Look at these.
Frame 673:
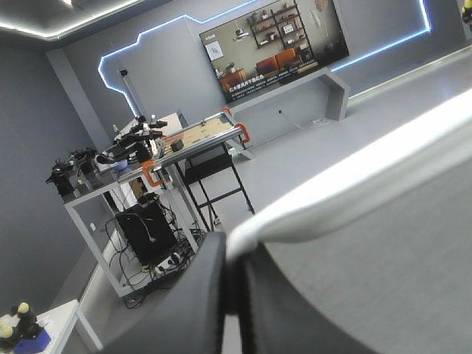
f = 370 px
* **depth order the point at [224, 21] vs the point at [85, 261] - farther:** The point at [224, 21]
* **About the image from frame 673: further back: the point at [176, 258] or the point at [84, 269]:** The point at [84, 269]
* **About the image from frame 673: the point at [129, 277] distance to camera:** 9.8ft
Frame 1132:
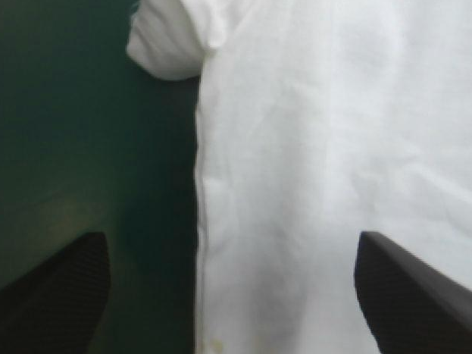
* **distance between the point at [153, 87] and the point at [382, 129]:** 0.3ft
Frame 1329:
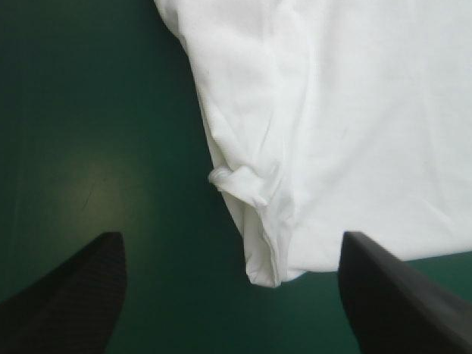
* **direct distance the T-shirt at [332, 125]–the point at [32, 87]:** 0.7ft
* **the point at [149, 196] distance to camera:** 0.9ft
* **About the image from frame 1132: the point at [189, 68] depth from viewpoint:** 0.4ft
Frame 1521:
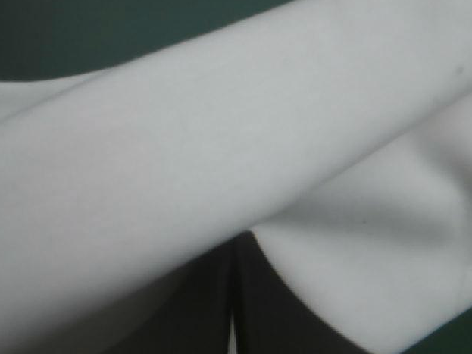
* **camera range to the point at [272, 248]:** 0.4ft
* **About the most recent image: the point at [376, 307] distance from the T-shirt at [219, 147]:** 0.3ft
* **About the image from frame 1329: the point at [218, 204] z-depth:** 0.9ft
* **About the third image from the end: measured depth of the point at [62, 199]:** 0.5ft
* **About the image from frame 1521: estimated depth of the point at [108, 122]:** 0.3ft
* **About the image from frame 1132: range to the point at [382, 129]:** 0.5ft
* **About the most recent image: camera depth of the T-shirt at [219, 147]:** 0.3ft
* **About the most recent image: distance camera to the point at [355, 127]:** 0.4ft
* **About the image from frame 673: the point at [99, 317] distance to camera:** 9.7ft
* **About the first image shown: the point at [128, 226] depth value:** 9.7ft
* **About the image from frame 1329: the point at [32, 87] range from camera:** 0.9ft
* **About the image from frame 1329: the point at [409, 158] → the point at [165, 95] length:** 0.6ft
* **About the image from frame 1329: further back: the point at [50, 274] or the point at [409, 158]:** The point at [409, 158]
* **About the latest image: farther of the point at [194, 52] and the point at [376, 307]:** The point at [376, 307]
